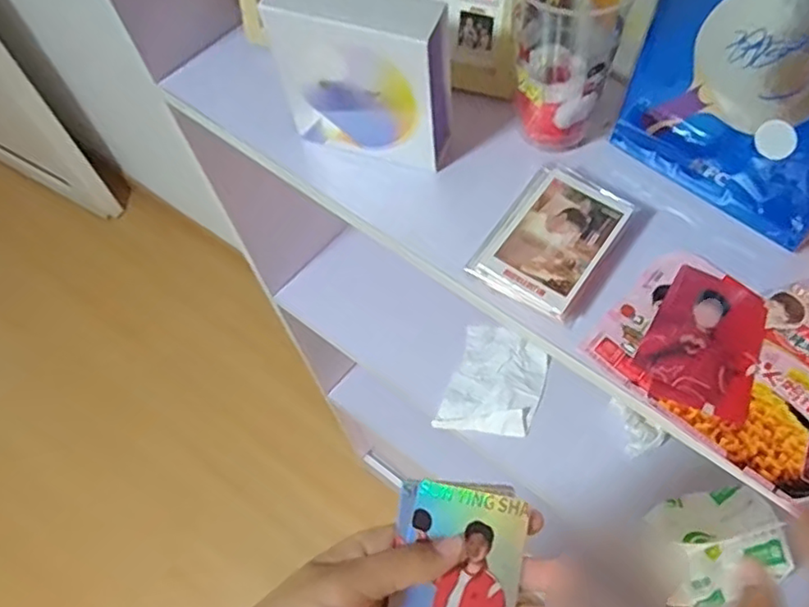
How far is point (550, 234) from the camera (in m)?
0.413
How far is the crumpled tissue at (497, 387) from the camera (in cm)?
74.2
